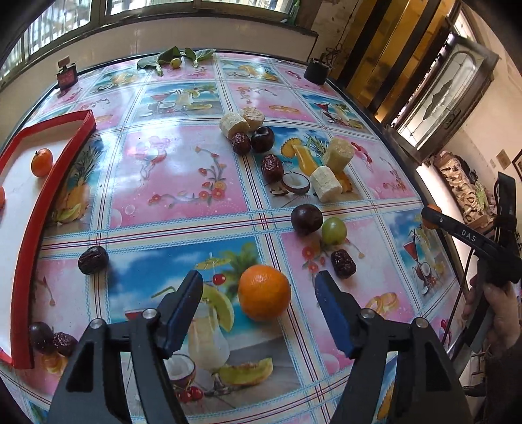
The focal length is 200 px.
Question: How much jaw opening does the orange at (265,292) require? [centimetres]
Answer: 3.1 centimetres

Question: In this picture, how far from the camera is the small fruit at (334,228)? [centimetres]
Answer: 15.7 centimetres

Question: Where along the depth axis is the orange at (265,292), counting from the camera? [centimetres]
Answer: 10.7 centimetres

